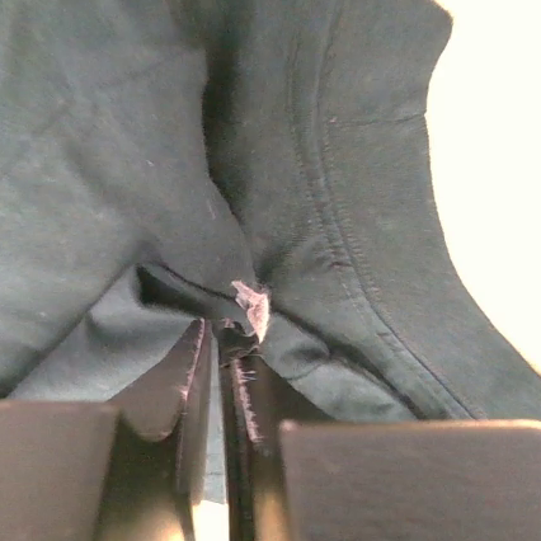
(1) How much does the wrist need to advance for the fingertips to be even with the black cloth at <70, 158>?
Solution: 3.2 cm
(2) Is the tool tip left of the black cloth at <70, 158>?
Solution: No
